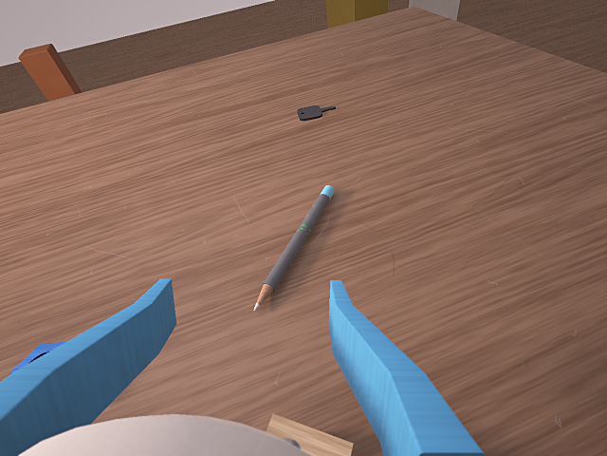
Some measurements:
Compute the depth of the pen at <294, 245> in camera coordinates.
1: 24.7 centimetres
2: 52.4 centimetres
1: 24.7 centimetres
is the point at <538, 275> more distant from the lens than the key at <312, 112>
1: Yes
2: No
2: No
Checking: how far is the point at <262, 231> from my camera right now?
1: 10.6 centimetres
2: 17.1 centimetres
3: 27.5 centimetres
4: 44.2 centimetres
3: 27.5 centimetres
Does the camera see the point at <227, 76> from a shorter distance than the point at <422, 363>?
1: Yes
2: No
2: No
